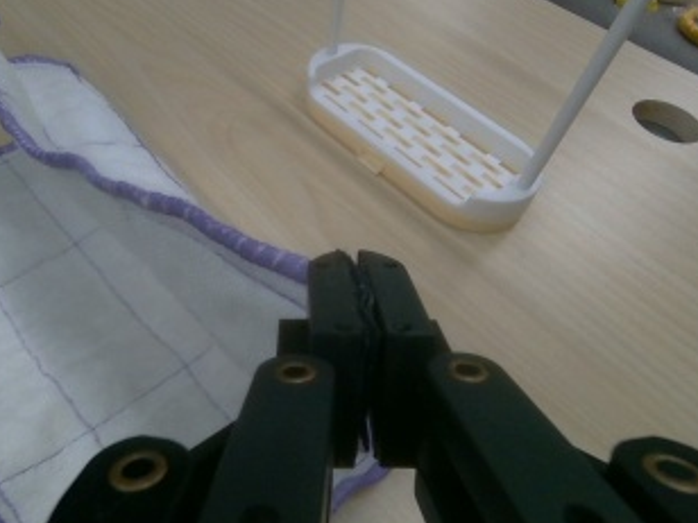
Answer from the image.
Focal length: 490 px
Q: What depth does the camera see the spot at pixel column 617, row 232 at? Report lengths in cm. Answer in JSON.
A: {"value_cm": 30.3}
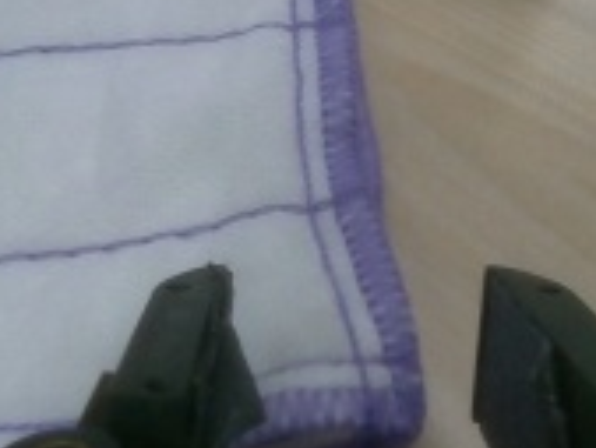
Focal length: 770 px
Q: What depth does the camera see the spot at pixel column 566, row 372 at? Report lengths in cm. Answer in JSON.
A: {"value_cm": 7.6}
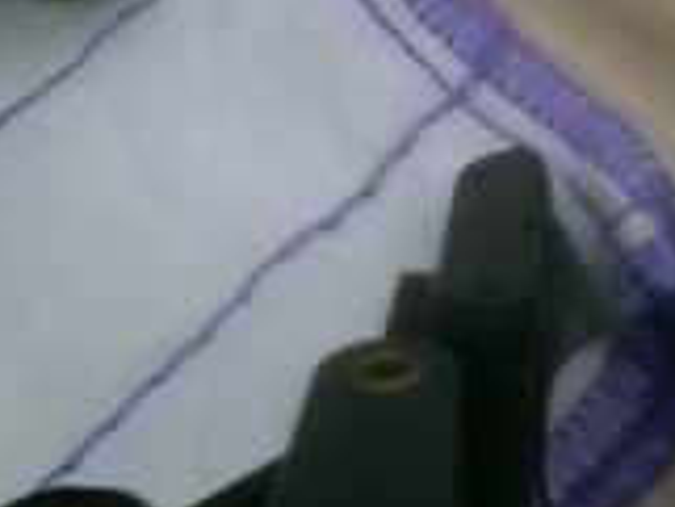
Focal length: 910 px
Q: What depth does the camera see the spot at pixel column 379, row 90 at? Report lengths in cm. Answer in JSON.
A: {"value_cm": 10.8}
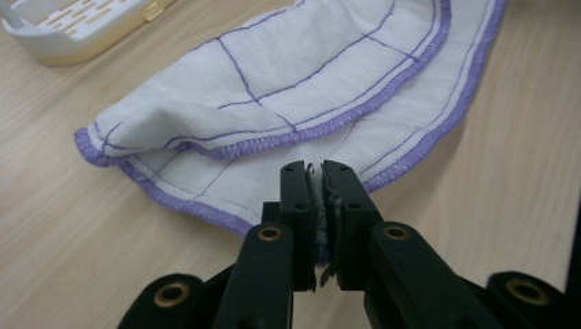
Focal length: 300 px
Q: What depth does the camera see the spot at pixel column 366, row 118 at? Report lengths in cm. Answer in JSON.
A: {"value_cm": 16.7}
